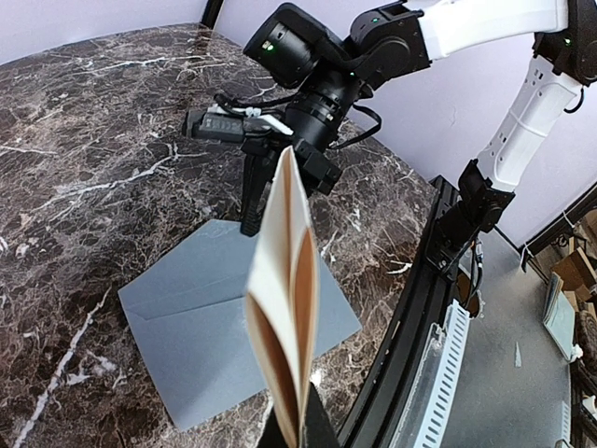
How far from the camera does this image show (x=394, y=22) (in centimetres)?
23.6

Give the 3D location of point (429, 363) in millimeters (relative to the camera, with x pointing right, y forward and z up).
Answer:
(167, 337, -166)

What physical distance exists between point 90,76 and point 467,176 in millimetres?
609

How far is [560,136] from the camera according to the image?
488 mm

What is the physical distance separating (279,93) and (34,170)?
17.81 inches

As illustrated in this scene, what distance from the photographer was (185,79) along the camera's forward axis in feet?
1.60

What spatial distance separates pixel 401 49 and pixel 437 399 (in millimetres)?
374

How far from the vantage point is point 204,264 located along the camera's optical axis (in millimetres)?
299

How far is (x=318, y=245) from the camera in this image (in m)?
0.38

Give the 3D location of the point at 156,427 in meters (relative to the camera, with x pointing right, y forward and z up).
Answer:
(-0.103, 0.197, -0.154)

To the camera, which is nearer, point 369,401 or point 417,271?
point 369,401

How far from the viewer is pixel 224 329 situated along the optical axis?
0.890 ft

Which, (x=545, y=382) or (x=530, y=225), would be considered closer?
(x=545, y=382)

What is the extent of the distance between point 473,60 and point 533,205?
351mm

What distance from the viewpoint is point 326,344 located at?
0.993 feet

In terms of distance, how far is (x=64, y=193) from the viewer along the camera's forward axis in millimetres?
277

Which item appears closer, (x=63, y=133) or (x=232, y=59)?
(x=63, y=133)
